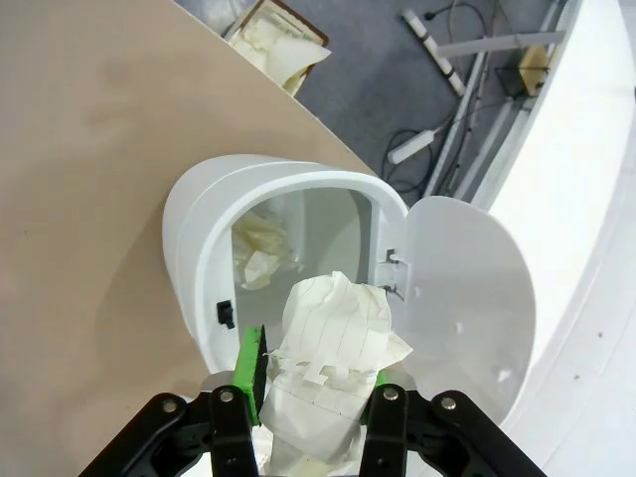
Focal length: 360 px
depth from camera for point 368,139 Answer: Around 55.4 inches.
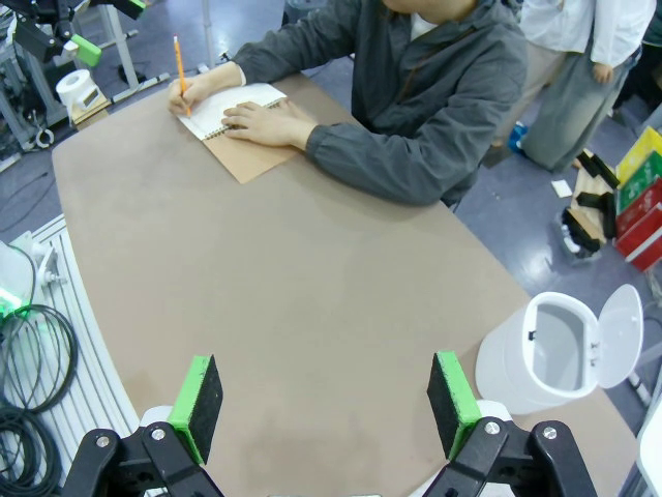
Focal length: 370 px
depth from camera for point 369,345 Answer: Around 20.2 inches.
